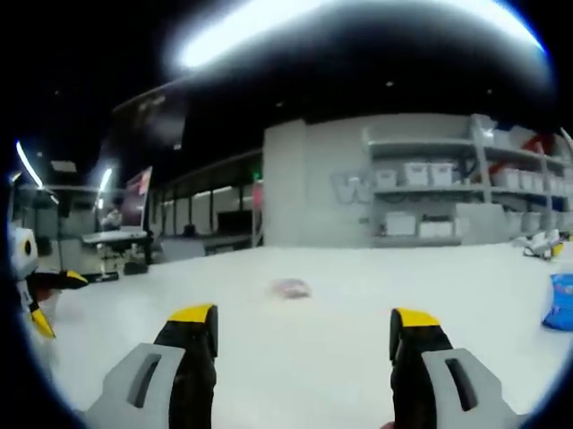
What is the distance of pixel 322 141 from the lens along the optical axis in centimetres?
283.5

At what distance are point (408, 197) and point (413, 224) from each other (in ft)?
1.711

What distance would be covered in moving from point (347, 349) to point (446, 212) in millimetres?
2797

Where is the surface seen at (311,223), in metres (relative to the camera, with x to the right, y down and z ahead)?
(0.096, 0.011, 1.489)

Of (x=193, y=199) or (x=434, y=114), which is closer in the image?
(x=434, y=114)

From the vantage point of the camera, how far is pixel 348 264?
2.137ft

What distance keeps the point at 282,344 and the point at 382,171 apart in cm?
223.6

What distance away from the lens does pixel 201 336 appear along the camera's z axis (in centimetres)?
6.8

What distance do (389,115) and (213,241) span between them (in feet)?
10.426

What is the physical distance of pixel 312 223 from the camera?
1.486 meters

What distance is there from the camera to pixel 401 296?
32.6cm

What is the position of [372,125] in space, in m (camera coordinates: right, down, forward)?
(1.156, -1.518, 2.540)

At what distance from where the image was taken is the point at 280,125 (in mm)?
2903

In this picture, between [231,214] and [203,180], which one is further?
[203,180]

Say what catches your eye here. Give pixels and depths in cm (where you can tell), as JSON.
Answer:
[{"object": "blue packet", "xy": [562, 302]}, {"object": "small resealable bag", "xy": [291, 288], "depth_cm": 40.0}]

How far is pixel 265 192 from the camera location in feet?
9.573

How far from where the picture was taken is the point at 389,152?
2131 mm

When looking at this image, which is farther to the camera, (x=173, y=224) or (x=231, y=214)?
(x=173, y=224)
